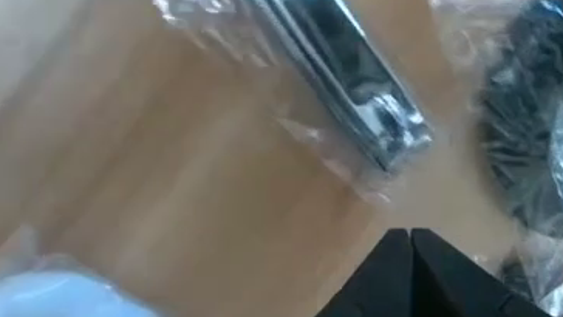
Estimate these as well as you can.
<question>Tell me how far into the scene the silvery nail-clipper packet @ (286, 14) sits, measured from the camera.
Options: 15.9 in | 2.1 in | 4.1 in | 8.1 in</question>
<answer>4.1 in</answer>
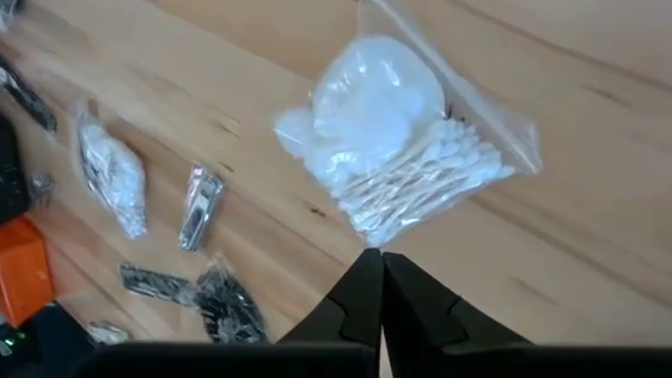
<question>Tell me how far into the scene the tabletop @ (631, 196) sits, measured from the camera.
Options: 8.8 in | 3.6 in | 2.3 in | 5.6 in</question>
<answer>5.6 in</answer>
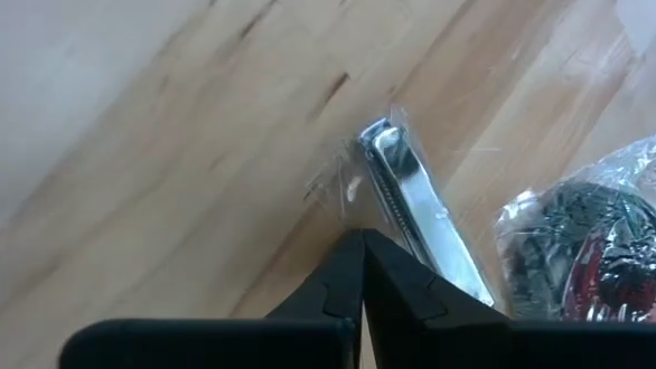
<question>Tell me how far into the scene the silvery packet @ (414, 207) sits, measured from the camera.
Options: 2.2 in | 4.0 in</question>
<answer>4.0 in</answer>
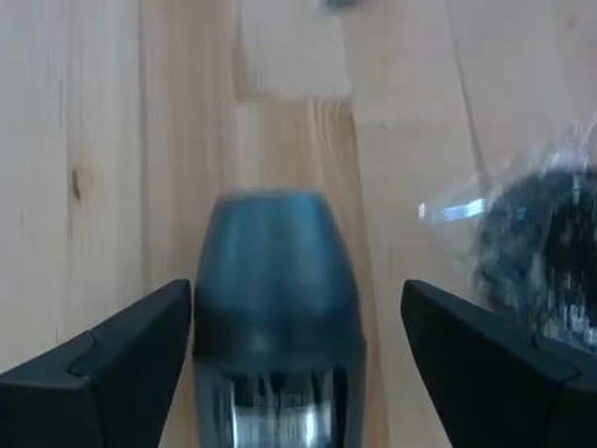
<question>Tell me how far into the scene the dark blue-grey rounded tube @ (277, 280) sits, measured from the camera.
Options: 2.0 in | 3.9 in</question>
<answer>3.9 in</answer>
